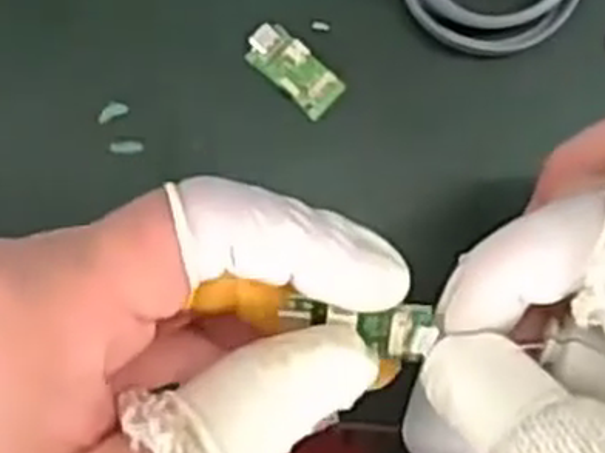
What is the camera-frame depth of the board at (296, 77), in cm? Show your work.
Opposite edges: (252, 32), (332, 105)
Actual size across the line of sight ≈ 3.4 cm
Size in pixels = √((332 - 252)² + (105 - 32)²) = 108 px
Focal length ≈ 1070 px
Depth = focal length × actual size / size in pixels = 1070 × 3.4 / 108 = 33.7 cm
